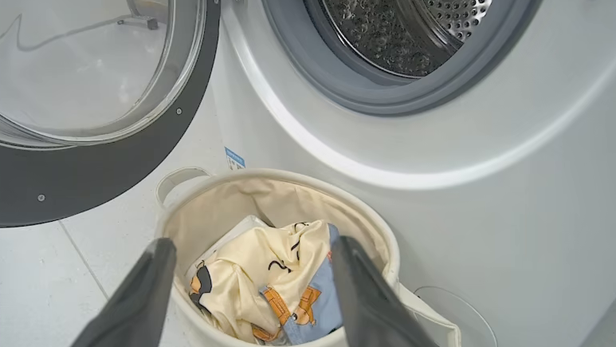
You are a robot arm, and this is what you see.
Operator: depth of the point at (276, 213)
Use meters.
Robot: 0.599
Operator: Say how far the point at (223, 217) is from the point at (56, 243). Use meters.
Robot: 0.460
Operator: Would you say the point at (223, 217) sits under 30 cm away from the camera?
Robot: Nope.
